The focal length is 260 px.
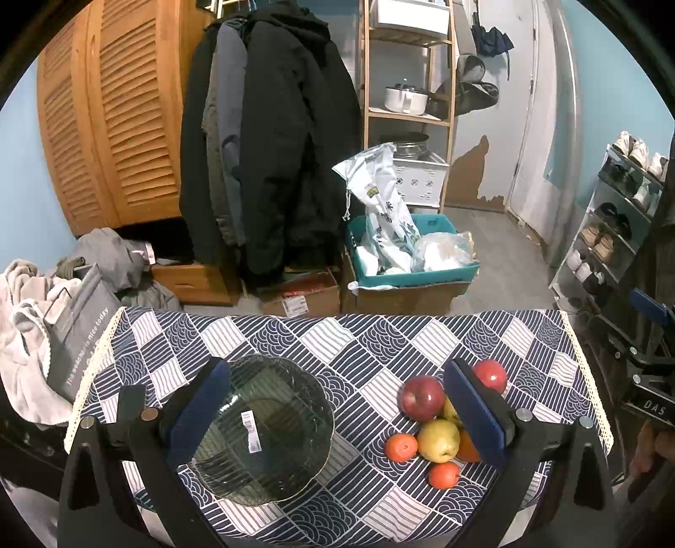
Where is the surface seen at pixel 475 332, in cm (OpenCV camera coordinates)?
(28.4, 9.8, 46.8)

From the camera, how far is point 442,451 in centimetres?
27.2

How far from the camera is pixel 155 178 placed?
1.989 feet

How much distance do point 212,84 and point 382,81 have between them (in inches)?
26.88

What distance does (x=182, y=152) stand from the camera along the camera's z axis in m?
0.523

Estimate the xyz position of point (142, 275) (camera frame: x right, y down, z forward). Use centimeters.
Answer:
(-75.5, -3.4, 80.5)

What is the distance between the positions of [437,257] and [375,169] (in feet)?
0.964

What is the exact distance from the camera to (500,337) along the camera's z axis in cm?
46.0

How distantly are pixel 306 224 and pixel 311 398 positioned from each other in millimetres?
491

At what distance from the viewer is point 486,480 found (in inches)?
10.19

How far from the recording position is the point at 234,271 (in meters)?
0.945

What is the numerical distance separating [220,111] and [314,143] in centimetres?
24.8

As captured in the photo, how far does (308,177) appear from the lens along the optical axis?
2.072 ft

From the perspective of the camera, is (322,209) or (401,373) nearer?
(401,373)

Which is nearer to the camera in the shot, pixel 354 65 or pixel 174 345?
pixel 174 345

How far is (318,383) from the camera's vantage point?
388 millimetres

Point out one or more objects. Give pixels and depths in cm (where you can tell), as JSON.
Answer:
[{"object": "patterned tablecloth", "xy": [359, 337], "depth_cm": 46.1}, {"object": "shoe rack", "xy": [612, 228]}, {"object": "dark glass plate", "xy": [266, 426]}, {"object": "grey bag", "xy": [80, 329]}, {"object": "wooden shelf", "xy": [415, 118], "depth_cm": 67.5}]

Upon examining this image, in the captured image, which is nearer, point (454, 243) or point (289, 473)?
point (289, 473)
